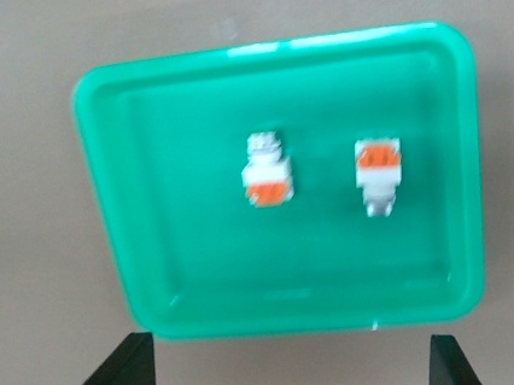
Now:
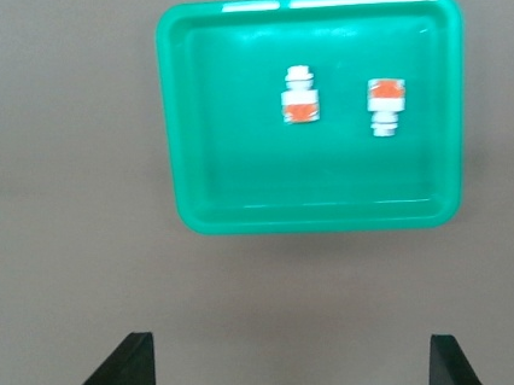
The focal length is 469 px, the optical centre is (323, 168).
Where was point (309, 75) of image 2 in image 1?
[276, 144]
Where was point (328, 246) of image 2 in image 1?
[322, 342]
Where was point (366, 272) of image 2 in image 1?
[371, 369]
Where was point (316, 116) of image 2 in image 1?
[290, 194]
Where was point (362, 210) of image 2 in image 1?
[359, 302]
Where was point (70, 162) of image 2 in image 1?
out of view
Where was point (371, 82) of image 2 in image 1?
[357, 147]
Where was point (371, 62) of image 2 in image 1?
[357, 117]
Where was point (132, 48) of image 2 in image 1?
[53, 120]
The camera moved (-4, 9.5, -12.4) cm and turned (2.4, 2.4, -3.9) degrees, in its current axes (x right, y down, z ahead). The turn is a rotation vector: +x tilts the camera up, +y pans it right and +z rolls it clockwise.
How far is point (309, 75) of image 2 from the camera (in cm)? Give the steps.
Match in image 1: (276, 144)
Lens distortion: small
Corrected for the turn = (276, 144) rotated by (-2.4, -2.4, 3.9) degrees = (257, 160)
Disparity in y = 160 - 75 = 85 px
Pixels from centre = 160 - 168 = -8 px
Depth = (focal length * move down - pixels from centre * move ahead) / disparity = (469 * 9.5 - (-8) * (-12.4)) / 85 = (4455.5 - 99.2) / 85 = 4356.3 / 85 = 51.3 cm
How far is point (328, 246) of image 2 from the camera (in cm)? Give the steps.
Match in image 1: (322, 342)
Lens distortion: small
Corrected for the turn = (322, 342) rotated by (-2.4, -2.4, 3.9) degrees = (289, 364)
Disparity in y = 364 - 246 = 118 px
Pixels from centre = 364 - 168 = 196 px
Depth = (focal length * move down - pixels from centre * move ahead) / disparity = (469 * 9.5 - 196 * (-12.4)) / 118 = (4455.5 - (-2430.4)) / 118 = 6885.9 / 118 = 58.4 cm
